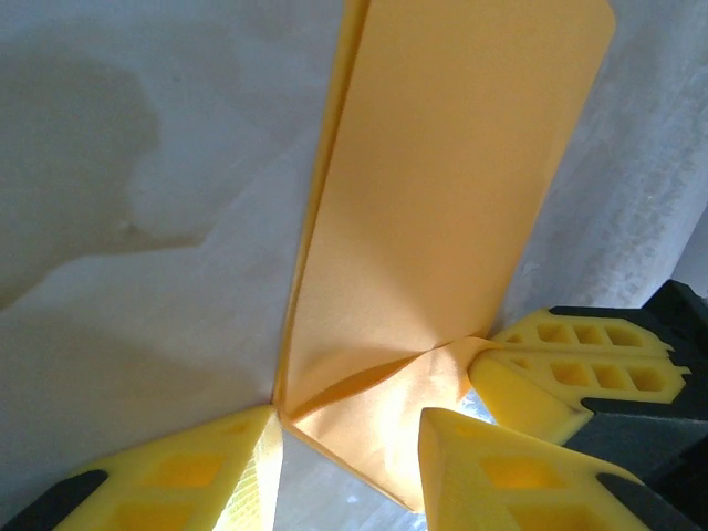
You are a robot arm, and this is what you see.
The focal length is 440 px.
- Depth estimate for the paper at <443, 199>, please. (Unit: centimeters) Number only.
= 10.5
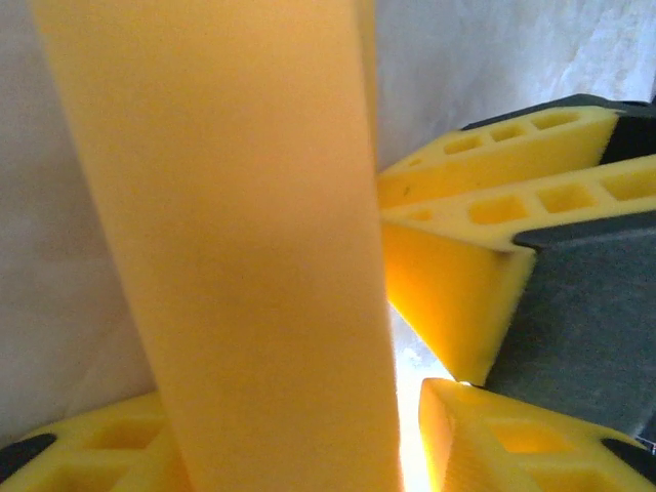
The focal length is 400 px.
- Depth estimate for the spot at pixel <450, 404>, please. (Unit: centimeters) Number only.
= 7.7
